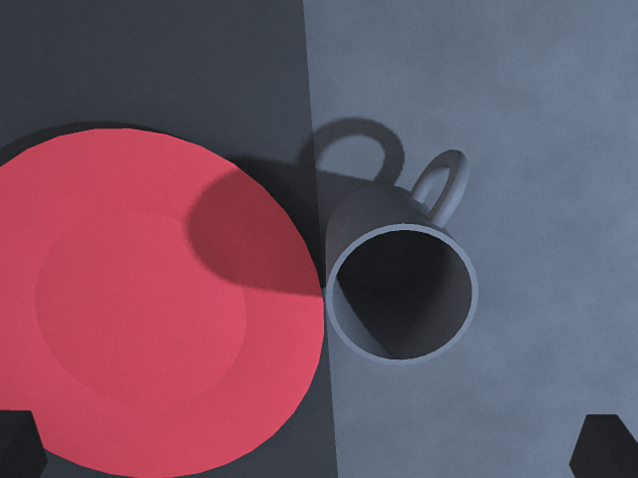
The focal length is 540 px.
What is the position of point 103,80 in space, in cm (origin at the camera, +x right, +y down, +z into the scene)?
(-13.2, -9.7, 33.2)

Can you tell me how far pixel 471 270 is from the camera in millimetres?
259

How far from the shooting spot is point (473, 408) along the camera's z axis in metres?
0.395

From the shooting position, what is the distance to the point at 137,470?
0.394m

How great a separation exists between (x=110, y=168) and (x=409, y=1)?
0.207 metres

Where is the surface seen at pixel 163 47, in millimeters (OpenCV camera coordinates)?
(-93, -116, 326)

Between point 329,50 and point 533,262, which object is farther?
point 533,262

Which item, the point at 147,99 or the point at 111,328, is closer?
the point at 147,99

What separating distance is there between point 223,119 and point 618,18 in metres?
0.243

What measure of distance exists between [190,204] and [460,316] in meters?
0.179

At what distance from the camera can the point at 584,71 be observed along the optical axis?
0.328 metres

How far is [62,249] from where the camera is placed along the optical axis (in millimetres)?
358

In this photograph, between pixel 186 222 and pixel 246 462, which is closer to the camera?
pixel 186 222

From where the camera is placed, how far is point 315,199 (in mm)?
351

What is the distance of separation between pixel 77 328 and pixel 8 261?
63 millimetres

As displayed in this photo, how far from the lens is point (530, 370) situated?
0.386m

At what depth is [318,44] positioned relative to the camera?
32.5 cm
